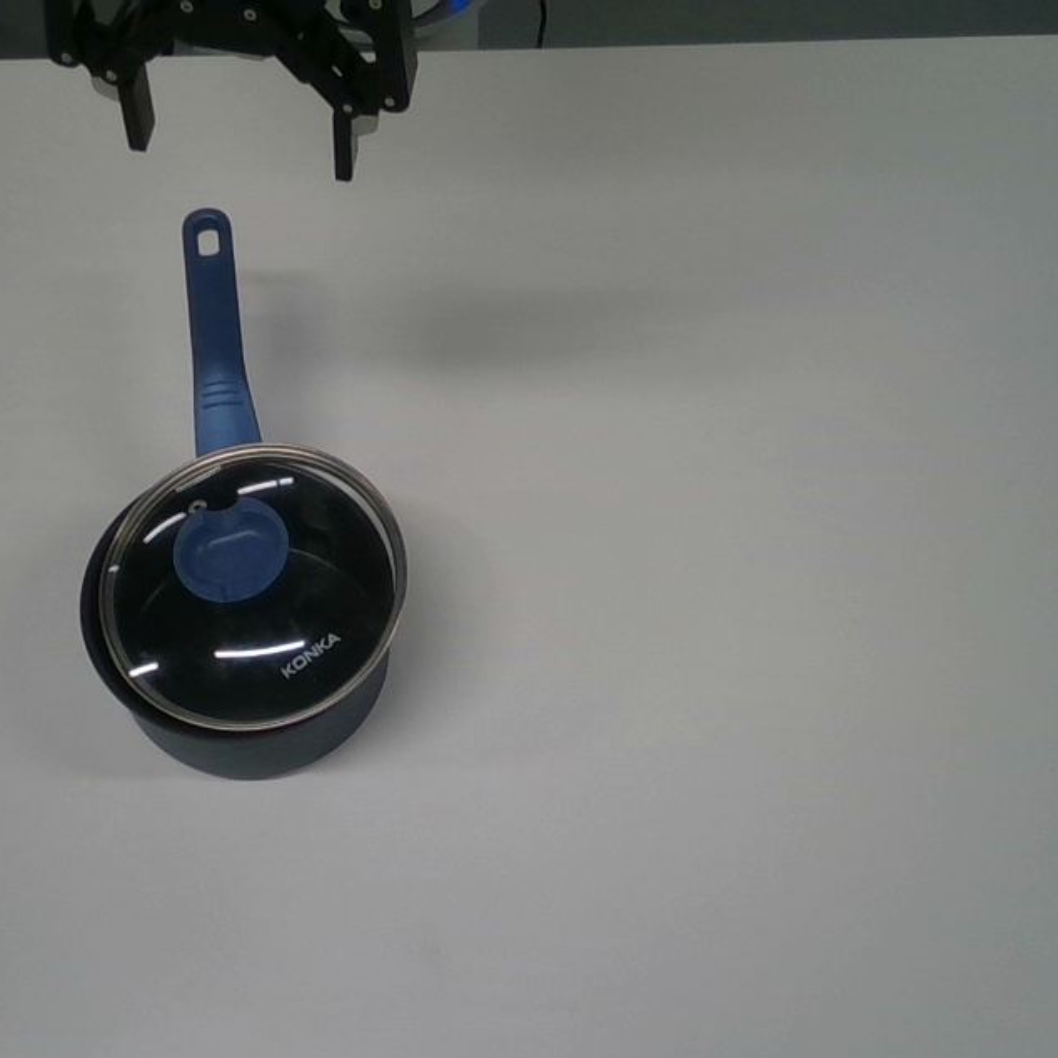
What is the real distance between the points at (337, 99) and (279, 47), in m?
0.034
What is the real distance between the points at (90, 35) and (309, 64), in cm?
9.8
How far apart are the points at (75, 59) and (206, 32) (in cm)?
6.1
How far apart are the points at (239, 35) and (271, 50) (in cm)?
1.5
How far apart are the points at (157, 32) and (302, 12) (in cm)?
6.1
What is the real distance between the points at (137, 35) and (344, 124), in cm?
9.0
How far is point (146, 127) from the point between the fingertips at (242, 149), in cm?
4.3
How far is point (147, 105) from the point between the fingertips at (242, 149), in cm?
4.5
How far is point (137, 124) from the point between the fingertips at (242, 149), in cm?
4.7
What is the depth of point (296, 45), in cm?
59.6
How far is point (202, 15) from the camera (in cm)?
59.6
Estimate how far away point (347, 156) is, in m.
0.655
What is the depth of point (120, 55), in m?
0.617
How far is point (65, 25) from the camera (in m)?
0.607
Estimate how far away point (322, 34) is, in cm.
61.4
